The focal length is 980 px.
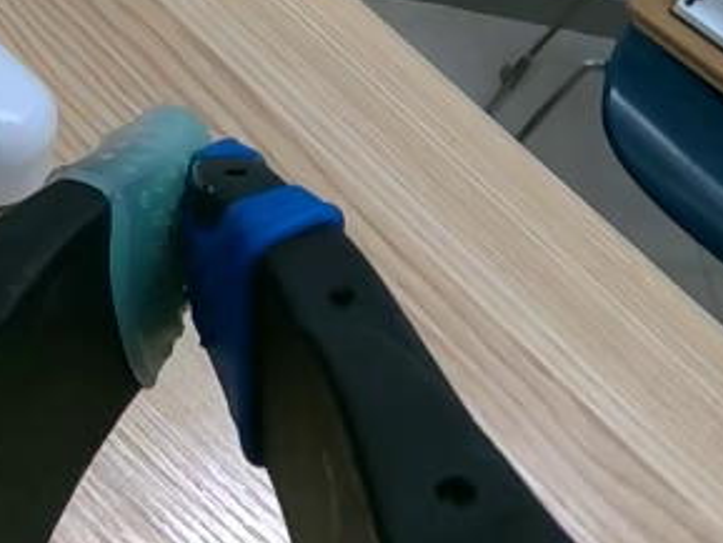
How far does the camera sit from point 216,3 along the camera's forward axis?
1.253 ft

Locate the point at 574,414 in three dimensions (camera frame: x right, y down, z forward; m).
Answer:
(0.074, 0.049, 0.360)

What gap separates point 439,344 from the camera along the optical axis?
0.351m

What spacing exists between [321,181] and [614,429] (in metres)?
0.137

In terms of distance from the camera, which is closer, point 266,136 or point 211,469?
point 211,469

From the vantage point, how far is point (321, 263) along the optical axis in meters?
0.096

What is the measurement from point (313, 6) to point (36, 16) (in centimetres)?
11.5

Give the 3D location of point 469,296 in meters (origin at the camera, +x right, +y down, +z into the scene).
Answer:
(0.038, 0.008, 0.365)

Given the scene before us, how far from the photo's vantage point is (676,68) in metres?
0.956

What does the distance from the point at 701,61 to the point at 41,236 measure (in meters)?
0.936

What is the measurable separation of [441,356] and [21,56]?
18.4 cm

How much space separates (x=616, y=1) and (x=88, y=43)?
1281mm

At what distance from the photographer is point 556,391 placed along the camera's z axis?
36.1cm

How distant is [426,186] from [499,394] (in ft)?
0.274

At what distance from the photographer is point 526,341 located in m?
0.366

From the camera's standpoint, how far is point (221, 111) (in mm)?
360

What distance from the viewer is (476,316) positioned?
36.3cm

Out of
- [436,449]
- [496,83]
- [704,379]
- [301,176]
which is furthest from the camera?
[496,83]

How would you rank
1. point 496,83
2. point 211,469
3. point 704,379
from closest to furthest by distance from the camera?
point 211,469, point 704,379, point 496,83

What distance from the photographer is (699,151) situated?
3.001ft

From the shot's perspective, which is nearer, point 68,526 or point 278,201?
point 278,201

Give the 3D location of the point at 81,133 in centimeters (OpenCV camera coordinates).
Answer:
(-9.8, -4.8, 33.5)
